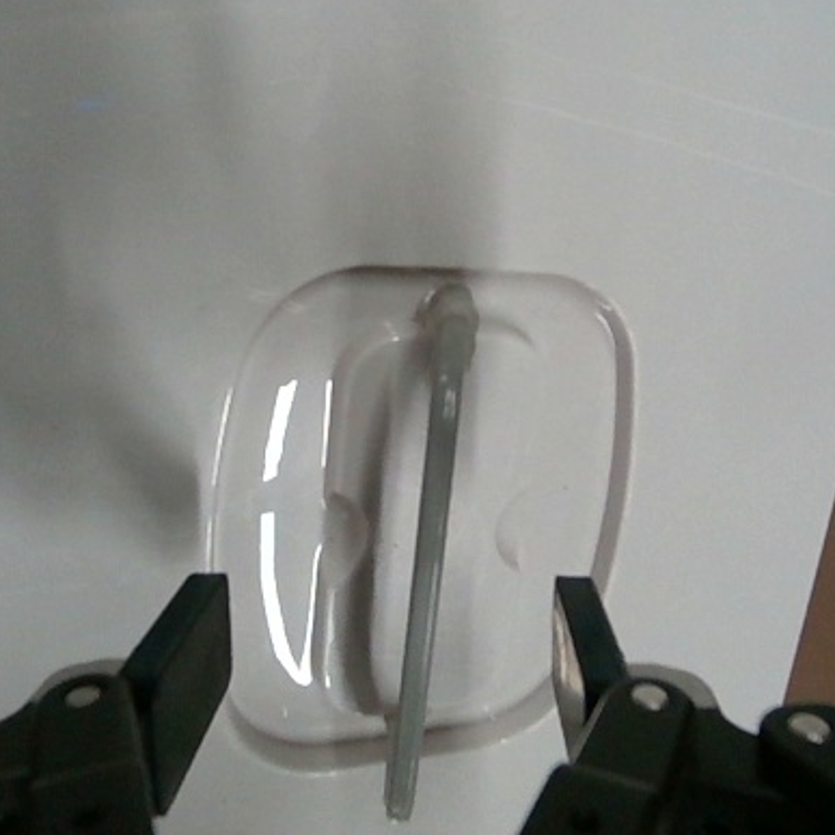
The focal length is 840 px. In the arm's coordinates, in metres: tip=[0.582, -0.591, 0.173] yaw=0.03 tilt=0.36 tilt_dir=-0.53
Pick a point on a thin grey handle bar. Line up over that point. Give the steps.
Thin grey handle bar: at (441, 512)
Going straight down, the gripper lands at: (362, 575)
Error right in the picture ≈ 0.017 m
Error up in the picture ≈ 0.018 m
Picture right, in the arm's axes = (cos(yaw), sin(yaw)) = (cos(0.03), sin(0.03)) = (1.000, 0.030)
Picture up, in the arm's axes = (-sin(yaw), cos(yaw)) = (-0.030, 1.000)
Move = error right × picture right + error up × picture up = 0.017 × (1.000, 0.030) + 0.018 × (-0.030, 1.000) = (0.016, 0.019) m
Target = tip + move = (0.582, -0.591) + (0.016, 0.019) = (0.598, -0.572) m
Distance to move = √(0.016² + 0.019²) = 0.025 m
Lined up before the move (within 0.02 m)? 0.025 ≥ 0.02, so no
